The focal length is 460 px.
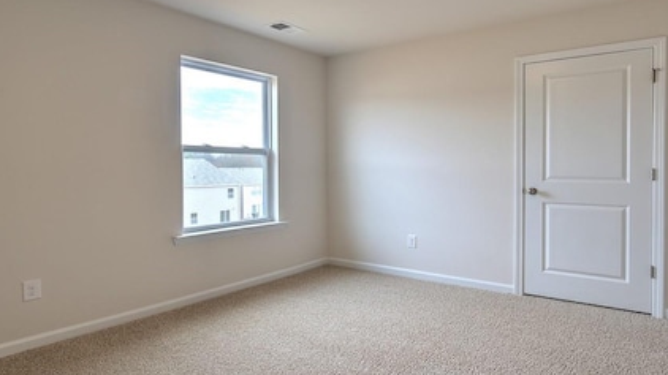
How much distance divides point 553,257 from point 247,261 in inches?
101

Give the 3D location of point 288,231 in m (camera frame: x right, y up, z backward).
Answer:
(-0.42, -0.43, -4.52)

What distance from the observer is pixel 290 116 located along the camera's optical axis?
448 cm

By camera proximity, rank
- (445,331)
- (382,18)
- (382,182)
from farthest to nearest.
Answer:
(382,182) → (382,18) → (445,331)

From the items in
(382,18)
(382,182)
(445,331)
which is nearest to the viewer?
(445,331)

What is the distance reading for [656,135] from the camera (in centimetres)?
298

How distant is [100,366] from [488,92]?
3312mm

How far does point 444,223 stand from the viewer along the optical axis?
411 cm

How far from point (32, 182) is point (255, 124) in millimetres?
1859

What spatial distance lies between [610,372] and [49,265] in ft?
10.6

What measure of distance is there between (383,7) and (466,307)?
2.33m

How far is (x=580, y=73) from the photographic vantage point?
3272mm

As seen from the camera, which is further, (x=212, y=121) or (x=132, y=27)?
(x=212, y=121)

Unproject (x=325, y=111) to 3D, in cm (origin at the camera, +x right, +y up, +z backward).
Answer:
(-8, 81, -485)

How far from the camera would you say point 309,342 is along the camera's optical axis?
9.33ft

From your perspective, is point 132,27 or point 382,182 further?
point 382,182

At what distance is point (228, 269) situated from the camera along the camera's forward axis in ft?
13.0

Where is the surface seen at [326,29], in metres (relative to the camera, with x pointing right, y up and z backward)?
(-0.05, 1.35, -3.85)

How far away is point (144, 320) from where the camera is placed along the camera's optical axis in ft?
10.9

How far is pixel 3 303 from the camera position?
276 centimetres

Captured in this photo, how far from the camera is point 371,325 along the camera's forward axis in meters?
3.12

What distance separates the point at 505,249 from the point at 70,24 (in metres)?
3.52

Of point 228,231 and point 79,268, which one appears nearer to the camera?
point 79,268
